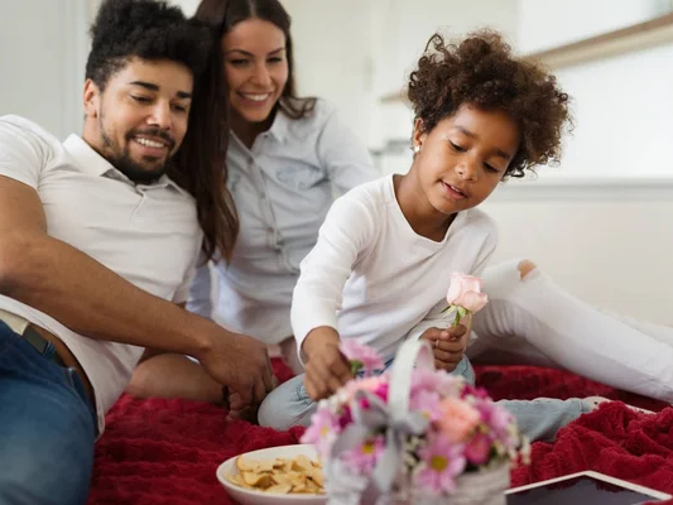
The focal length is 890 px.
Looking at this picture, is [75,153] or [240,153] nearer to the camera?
[75,153]

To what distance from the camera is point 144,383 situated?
1.93 meters

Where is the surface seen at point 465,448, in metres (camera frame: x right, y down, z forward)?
(0.13, 0.19, 0.87)

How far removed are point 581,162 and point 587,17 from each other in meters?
0.48

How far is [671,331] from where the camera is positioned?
1.92m

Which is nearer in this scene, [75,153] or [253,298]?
[75,153]

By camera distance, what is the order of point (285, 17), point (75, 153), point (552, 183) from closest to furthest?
point (75, 153) → point (285, 17) → point (552, 183)

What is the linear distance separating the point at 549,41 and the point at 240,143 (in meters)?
1.33

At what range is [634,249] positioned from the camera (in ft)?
8.91

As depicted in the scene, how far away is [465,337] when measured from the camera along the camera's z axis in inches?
60.5

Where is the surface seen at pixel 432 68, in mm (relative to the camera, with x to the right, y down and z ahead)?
(186, -356, 1718)

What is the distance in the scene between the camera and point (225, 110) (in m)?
1.95

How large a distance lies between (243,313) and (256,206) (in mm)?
286

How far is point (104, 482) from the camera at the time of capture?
1.32 metres

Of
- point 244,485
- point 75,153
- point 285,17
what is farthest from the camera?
point 285,17

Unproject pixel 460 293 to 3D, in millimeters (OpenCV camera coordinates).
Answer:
(178, 59, 1276)

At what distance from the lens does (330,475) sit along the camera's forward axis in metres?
0.90

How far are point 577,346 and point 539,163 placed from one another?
40 cm

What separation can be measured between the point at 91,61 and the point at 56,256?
59 cm

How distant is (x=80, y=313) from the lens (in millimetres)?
1412

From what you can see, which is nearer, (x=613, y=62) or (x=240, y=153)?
(x=240, y=153)

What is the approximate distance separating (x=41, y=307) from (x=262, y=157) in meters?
0.82

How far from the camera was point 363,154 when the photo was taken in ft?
6.97
